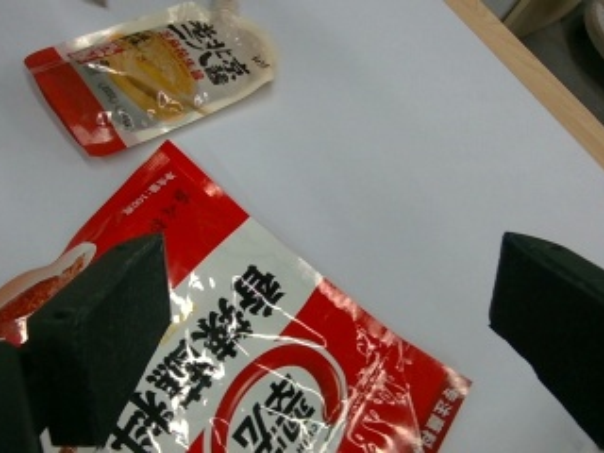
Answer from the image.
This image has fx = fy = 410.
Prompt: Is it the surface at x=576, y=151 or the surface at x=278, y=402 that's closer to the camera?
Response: the surface at x=278, y=402

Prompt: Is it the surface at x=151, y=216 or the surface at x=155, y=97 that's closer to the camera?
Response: the surface at x=151, y=216

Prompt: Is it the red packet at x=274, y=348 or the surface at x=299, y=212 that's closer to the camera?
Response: the red packet at x=274, y=348

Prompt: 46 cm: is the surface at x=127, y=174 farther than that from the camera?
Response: no

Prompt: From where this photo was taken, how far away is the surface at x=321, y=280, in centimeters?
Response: 24.5 cm

